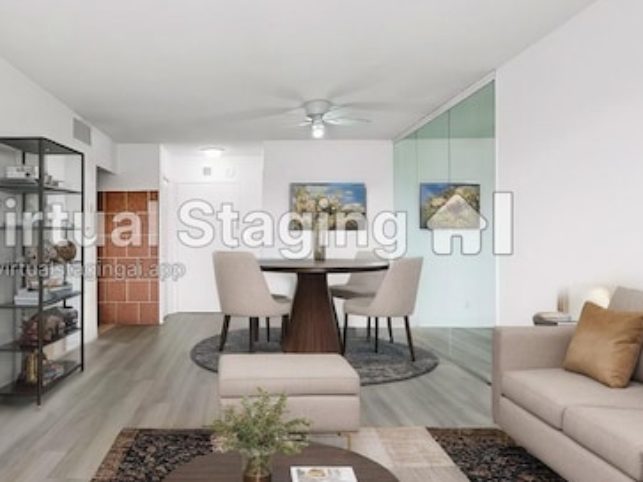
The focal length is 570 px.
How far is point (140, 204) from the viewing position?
25.1ft

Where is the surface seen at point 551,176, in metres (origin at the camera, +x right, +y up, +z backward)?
(1.52, 0.44, -4.13)

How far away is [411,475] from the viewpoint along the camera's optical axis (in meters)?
3.00

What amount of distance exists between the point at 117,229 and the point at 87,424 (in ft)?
14.8

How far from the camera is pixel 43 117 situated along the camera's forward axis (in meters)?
4.82

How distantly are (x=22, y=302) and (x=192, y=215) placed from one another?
16.3 ft

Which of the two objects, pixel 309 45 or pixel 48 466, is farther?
pixel 309 45

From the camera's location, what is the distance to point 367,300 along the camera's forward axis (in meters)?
6.14

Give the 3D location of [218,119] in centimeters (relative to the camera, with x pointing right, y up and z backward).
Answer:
(-116, 136, -629)

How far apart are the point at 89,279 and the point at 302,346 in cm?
263

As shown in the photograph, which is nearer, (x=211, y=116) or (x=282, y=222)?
(x=211, y=116)

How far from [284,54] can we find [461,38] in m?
1.20

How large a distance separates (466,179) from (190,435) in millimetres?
3459

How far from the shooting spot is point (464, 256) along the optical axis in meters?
5.69

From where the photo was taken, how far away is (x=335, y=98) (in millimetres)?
5498

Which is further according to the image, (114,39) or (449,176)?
(449,176)

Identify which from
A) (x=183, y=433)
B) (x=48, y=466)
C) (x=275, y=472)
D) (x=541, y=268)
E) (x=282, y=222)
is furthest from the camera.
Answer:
(x=282, y=222)

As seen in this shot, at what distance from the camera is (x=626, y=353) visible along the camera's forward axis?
2953mm

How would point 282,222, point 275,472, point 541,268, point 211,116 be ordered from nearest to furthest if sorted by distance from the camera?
1. point 275,472
2. point 541,268
3. point 211,116
4. point 282,222

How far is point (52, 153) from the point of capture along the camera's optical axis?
14.0 feet

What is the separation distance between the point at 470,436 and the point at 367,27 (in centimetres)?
259

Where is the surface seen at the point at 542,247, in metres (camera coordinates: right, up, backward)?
(1.51, -0.04, -4.26)

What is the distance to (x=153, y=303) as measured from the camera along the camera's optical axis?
25.4 ft
